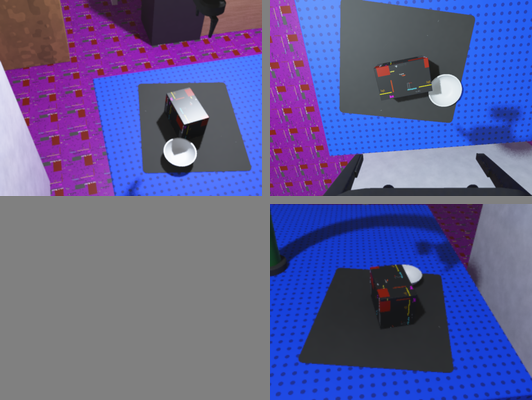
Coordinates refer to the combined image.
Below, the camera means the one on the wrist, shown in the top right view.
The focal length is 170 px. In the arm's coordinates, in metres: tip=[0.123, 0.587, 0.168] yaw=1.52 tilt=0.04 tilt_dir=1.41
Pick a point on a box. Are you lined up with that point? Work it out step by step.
Box: at (403, 77)
Going straight down, the gripper lands at: (403, 81)
Gap right in the image ≈ 0.000 m
Gap up in the image ≈ 0.007 m
Image right, in the arm's axes = (cos(yaw), sin(yaw)) = (cos(1.52), sin(1.52)) = (0.051, 0.999)
Image up, in the arm's axes = (-sin(yaw), cos(yaw)) = (-0.999, 0.051)
Move = gap right * image right + gap up * image up = 0.000 * (0.051, 0.999) + 0.007 * (-0.999, 0.051) = (-0.007, 0.000) m
Target = tip + move = (0.123, 0.587) + (-0.007, 0.000) = (0.116, 0.587) m
Length of the move = sqrt((-0.007)^2 + 0.000^2) = 0.007 m
Lined up (within 0.02 m)? 0.007 < 0.02, so yes
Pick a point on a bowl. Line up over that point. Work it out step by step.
Bowl: at (445, 90)
Going straight down, the gripper lands at: (403, 81)
Gap right in the image ≈ 0.118 m
Gap up in the image ≈ -0.046 m
Image right, in the arm's axes = (cos(yaw), sin(yaw)) = (cos(1.52), sin(1.52)) = (0.051, 0.999)
Image up, in the arm's axes = (-sin(yaw), cos(yaw)) = (-0.999, 0.051)
Move = gap right * image right + gap up * image up = 0.118 * (0.051, 0.999) + (-0.046) * (-0.999, 0.051) = (0.052, 0.116) m
Target = tip + move = (0.123, 0.587) + (0.052, 0.116) = (0.175, 0.703) m
Length of the move = sqrt(0.052^2 + 0.116^2) = 0.127 m
Lined up already (within 0.02 m)? 0.127 >= 0.02, so no
